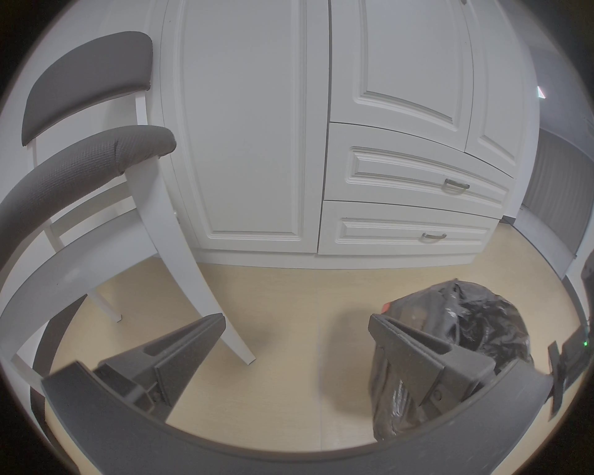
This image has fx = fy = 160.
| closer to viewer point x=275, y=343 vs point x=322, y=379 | Point x=322, y=379 |
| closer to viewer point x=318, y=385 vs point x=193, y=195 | Point x=318, y=385 |
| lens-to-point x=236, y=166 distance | 35.1 cm |
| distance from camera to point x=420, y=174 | 33.3 cm |
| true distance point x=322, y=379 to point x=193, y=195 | 56.9 cm |
